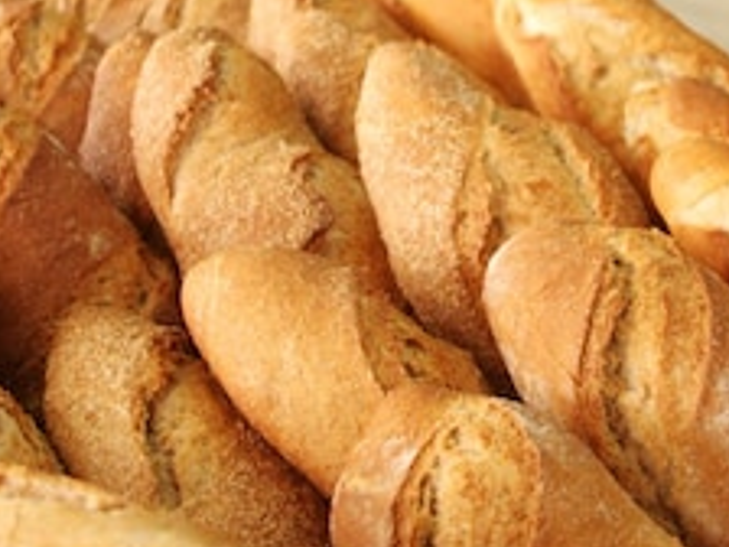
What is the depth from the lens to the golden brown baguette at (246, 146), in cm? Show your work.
Edges: (157, 38), (392, 293)
Physical span across the view: about 19.8 cm
Span in pixels = sqrt((392 - 157)^2 + (293 - 38)^2) = 347 px
Focal length: about 1880 px
Distance = focal length * physical span / span in pixels = 1880 * 19.8 / 347 = 107.3 cm
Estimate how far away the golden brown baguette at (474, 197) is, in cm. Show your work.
Edges: (385, 42), (500, 373)
Physical span across the view: about 19.0 cm
Span in pixels = sqrt((500 - 385)^2 + (373 - 42)^2) = 350 px
Distance = focal length * physical span / span in pixels = 1880 * 19.0 / 350 = 102.1 cm
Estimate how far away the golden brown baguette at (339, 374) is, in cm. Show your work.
Edges: (184, 278), (487, 391)
Physical span across the view: about 15.2 cm
Span in pixels = sqrt((487 - 184)^2 + (391 - 278)^2) = 323 px
Distance = focal length * physical span / span in pixels = 1880 * 15.2 / 323 = 88.5 cm
